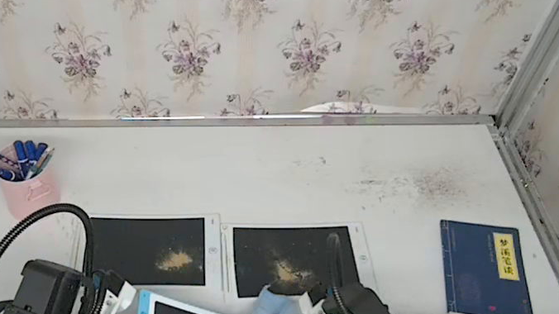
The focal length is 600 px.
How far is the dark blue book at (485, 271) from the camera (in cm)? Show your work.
Edges: (444, 271), (526, 271)
Physical span ≈ 13.8 cm
Apparent span = 526 − 444 = 82 px
Depth = focal length × physical span ÷ apparent span = 600 × 13.8 ÷ 82 = 101.0 cm
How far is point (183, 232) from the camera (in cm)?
105.5
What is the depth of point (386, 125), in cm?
125.4
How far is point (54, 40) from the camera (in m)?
1.137
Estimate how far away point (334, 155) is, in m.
1.187
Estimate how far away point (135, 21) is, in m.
1.115
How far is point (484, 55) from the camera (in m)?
1.180
